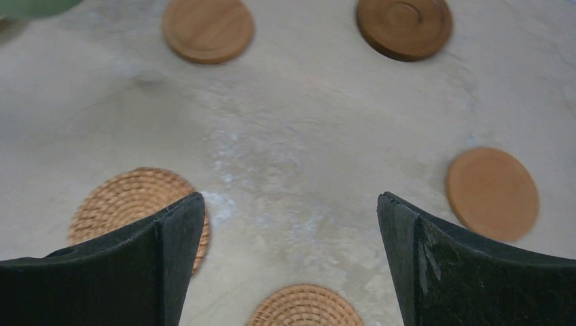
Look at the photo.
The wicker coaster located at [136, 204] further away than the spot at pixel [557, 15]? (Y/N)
N
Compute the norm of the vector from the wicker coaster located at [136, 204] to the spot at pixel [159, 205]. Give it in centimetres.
Estimated: 1.9 centimetres.
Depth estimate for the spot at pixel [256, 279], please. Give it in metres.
I'd estimate 0.237 metres.
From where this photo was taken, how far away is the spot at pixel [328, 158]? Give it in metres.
It's roughly 0.273 metres from the lens.
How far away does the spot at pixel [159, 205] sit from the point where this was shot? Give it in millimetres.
The camera is 241 millimetres from the spot at pixel [159, 205].
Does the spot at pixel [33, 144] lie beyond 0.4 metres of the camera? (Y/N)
N
